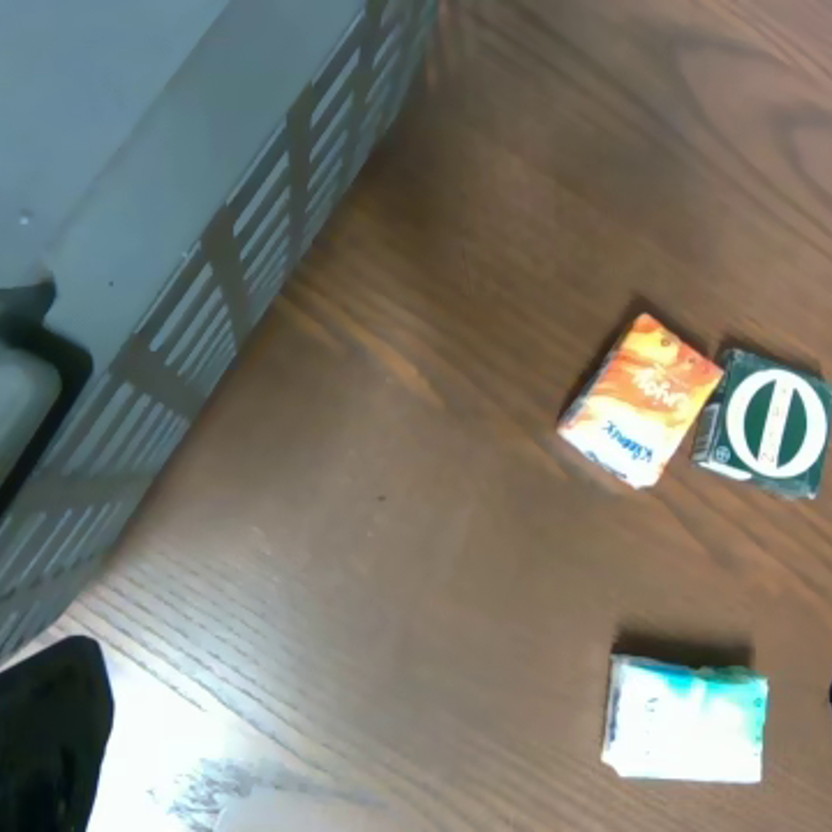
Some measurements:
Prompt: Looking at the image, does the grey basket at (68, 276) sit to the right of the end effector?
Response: no

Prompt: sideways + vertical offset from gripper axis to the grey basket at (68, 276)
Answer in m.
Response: 0.089 meters to the left / 0.027 meters up

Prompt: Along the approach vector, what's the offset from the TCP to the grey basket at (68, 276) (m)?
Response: 0.094 meters

